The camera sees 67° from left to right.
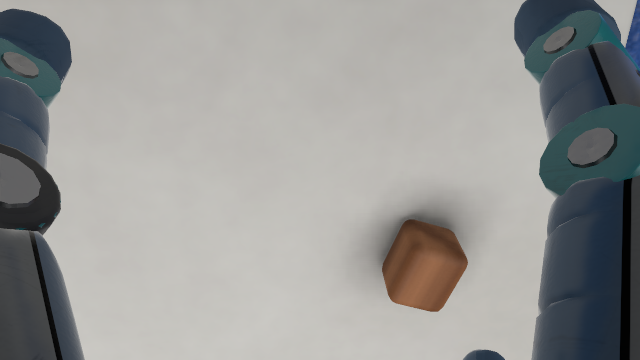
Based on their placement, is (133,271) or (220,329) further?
(220,329)

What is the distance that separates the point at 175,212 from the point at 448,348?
0.273 meters

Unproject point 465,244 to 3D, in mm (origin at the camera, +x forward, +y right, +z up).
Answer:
(391, 117, -52)

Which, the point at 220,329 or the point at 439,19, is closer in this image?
the point at 439,19

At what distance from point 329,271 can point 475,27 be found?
0.699 ft

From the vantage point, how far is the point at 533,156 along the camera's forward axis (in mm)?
356

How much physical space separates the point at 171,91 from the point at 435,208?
0.210 meters

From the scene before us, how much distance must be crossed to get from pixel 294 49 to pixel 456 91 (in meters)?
0.113

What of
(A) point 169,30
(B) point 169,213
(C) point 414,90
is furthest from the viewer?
(B) point 169,213

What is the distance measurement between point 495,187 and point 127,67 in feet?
0.895

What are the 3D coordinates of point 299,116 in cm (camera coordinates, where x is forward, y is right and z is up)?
(33.3, -1.4, 4.3)

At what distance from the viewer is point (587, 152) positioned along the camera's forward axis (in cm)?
6.2

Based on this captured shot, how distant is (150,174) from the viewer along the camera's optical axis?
1.143ft

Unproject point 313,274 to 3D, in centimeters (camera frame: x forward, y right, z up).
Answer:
(39.8, -0.5, -7.7)

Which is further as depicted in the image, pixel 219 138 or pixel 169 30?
pixel 219 138

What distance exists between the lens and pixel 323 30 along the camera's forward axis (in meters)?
0.307

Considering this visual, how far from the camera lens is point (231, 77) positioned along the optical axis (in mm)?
318

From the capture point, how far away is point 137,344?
0.425m

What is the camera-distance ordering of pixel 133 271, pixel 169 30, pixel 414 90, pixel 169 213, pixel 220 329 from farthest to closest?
pixel 220 329, pixel 133 271, pixel 169 213, pixel 414 90, pixel 169 30

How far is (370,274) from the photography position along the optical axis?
0.401 m

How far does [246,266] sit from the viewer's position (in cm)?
39.1

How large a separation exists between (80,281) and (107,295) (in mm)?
24

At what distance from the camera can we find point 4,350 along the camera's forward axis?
1.80 inches
